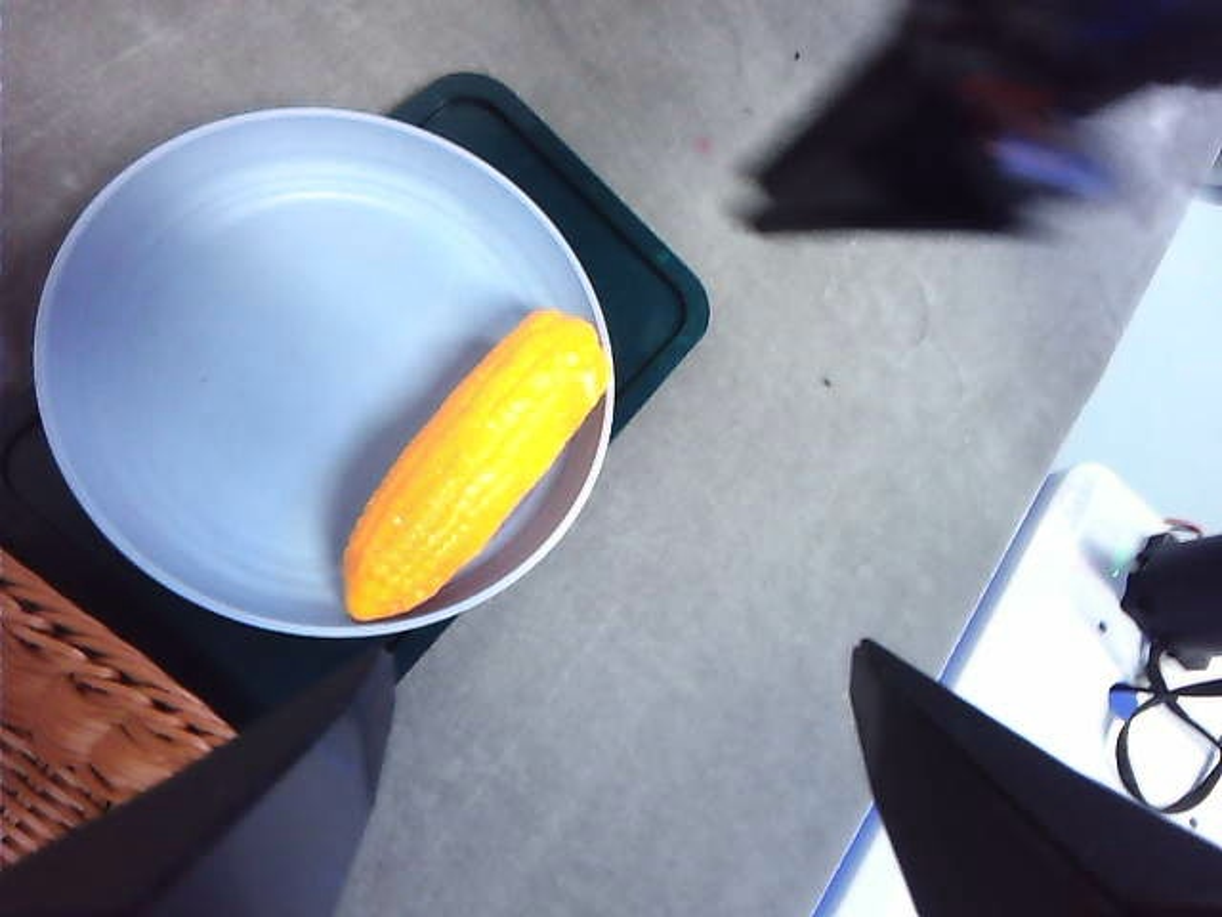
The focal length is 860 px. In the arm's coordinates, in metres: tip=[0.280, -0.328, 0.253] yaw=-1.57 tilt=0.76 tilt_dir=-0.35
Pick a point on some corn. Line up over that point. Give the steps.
Corn: pixel (493, 438)
Spot straight below the gripper: (444, 733)
Gap right in the image ~ 0.003 m
Gap up in the image ~ 0.096 m
Image right, in the arm's axes = (cos(yaw), sin(yaw)) = (cos(-1.57), sin(-1.57)) = (0.001, -1.000)
Image up, in the arm's axes = (-sin(yaw), cos(yaw)) = (1.000, 0.001)
Move = gap right * image right + gap up * image up = 0.003 * (0.001, -1.000) + 0.096 * (1.000, 0.001) = (0.096, -0.003) m
New position = tip + move = (0.280, -0.328) + (0.096, -0.003) = (0.376, -0.331) m
Length of the move = sqrt(0.096**2 + (-0.003)**2) = 0.096 m
Already lined up (within 0.02 m)? 0.096 >= 0.02, so no
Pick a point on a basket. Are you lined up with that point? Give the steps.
Basket: pixel (96, 725)
Spot straight below the gripper: (444, 733)
Gap right in the image ~ -0.106 m
Gap up in the image ~ -0.001 m
Image right, in the arm's axes = (cos(yaw), sin(yaw)) = (cos(-1.57), sin(-1.57)) = (0.001, -1.000)
Image up, in the arm's axes = (-sin(yaw), cos(yaw)) = (1.000, 0.001)
Move = gap right * image right + gap up * image up = -0.106 * (0.001, -1.000) + (-0.001) * (1.000, 0.001) = (-0.001, 0.106) m
New position = tip + move = (0.280, -0.328) + (-0.001, 0.106) = (0.279, -0.222) m
Length of the move = sqrt((-0.001)**2 + 0.106**2) = 0.106 m
Lined up (within 0.02 m)? 0.106 >= 0.02, so no
